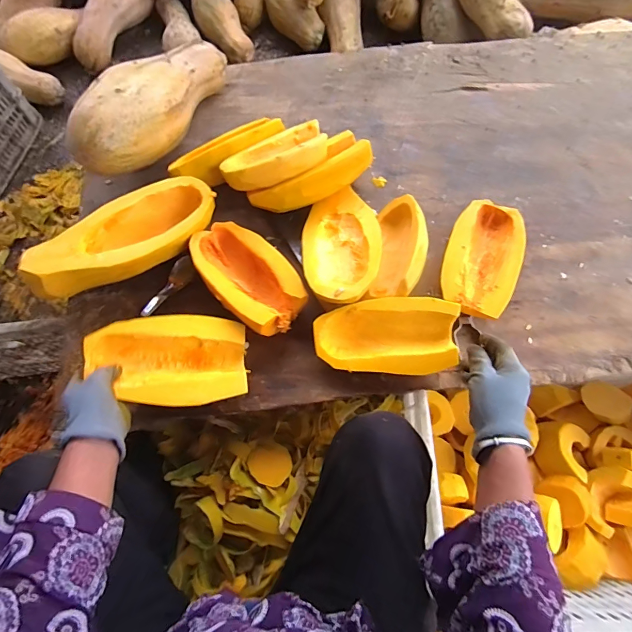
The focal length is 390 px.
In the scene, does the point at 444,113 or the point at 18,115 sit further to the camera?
the point at 18,115

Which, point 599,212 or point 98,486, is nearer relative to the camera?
point 98,486

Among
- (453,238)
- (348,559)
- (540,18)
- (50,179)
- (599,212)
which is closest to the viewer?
(348,559)

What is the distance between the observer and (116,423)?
0.457 meters

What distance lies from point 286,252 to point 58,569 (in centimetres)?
48.8

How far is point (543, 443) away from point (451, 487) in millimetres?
199

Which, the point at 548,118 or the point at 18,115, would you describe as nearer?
the point at 548,118

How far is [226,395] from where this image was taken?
0.540 metres

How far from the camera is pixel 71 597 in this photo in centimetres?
34.2

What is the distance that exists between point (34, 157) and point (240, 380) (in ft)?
3.739

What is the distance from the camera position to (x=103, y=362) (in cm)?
53.0

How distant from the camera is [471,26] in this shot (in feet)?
3.505

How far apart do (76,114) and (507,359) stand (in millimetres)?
699

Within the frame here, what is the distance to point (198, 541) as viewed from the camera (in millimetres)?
656

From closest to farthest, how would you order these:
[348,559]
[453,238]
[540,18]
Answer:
[348,559] < [453,238] < [540,18]

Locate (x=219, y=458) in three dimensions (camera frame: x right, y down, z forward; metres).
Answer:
(-0.162, 0.240, 0.647)

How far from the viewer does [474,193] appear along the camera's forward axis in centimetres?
67.4

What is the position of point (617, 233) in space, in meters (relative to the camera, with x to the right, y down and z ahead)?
(0.503, -0.138, 0.644)

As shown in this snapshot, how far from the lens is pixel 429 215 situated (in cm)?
65.5

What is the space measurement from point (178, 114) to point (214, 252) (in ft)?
0.884

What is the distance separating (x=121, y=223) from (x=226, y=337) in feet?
0.868

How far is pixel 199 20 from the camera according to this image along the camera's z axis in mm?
1176

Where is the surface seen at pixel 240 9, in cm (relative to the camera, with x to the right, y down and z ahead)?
(-23.9, -97.5, 122.6)
